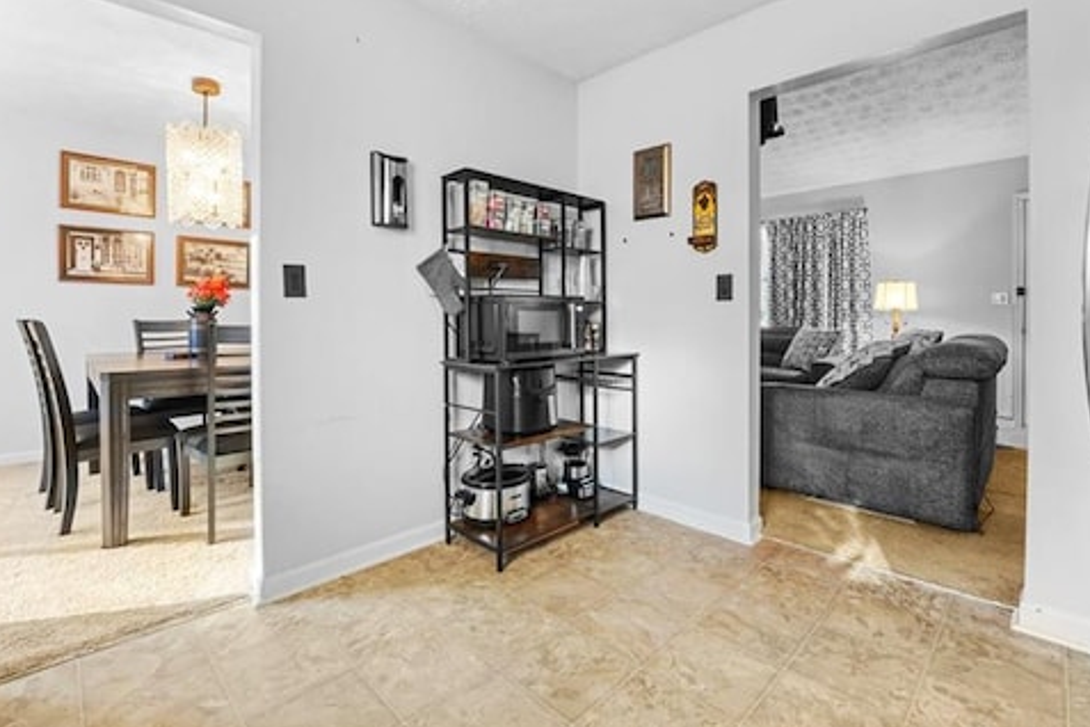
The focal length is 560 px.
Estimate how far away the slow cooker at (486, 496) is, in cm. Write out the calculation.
Opposite edges: (454, 495), (531, 494)
Physical size ≈ 32.9 cm
Size in pixels = √((531 - 454)² + (495 - 494)²) = 77 px
Distance = focal length × physical size / size in pixels = 560 × 32.9 / 77 = 239.3 cm
